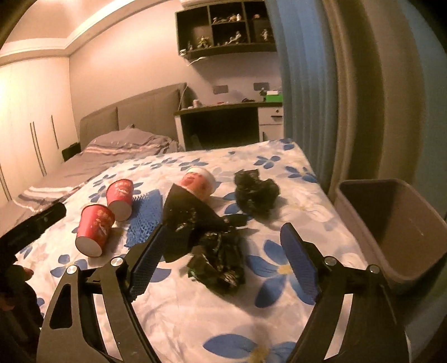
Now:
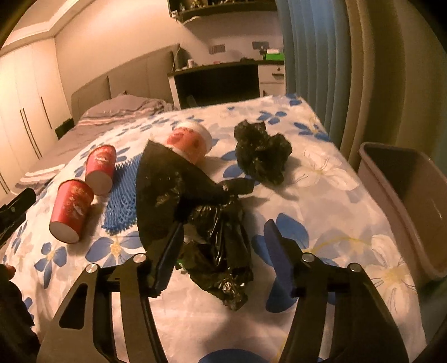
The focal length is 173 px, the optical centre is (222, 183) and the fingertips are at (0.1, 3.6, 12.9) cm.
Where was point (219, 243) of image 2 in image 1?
[221, 257]
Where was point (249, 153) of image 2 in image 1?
[244, 195]
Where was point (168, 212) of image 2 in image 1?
[185, 235]
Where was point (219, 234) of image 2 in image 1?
[222, 251]
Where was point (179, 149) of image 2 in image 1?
[191, 190]
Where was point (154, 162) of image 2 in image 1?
[176, 200]
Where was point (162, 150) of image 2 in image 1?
[181, 190]
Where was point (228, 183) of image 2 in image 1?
[228, 217]
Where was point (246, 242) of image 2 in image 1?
[240, 257]
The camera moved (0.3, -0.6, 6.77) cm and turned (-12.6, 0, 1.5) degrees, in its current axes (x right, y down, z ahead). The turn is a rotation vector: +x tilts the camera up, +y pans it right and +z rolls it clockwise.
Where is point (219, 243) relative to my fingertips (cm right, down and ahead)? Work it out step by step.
Same point in image 1: (221, 257)
Lens distortion: too large to triangulate
Estimated depth ≈ 13.0 cm
Right of the camera ≈ -0.3 cm
Down from the camera ≈ 4.8 cm
From the fingertips = (right, down, depth) - fingertips = (-0.3, 4.8, 13.0) - (0.1, 3.6, 12.9) = (-0.4, 1.2, 0.1) cm
Between the fingers? maybe
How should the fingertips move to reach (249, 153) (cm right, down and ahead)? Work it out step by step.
Same point in image 1: (244, 195)
Lens distortion: small
Without the rotation = (244, 195) rotated by (12.6, 0, -1.5) degrees = (244, 156)
Parallax in x = 244 - 249 = -5 px, too small to triangulate
Estimated depth ≈ 21.1 cm
Right of the camera = (x - centre x) × depth / focal length = (249 - 222) × 21.1 / 173 = 3.3 cm
Down from the camera = (y - centre y) × depth / focal length = (153 - 183) × 21.1 / 173 = -3.7 cm
From the fingertips = (right, down, depth) - fingertips = (3.3, -3.7, 21.1) - (0.1, 3.6, 12.9) = (3.2, -7.3, 8.2) cm
Between the fingers? no
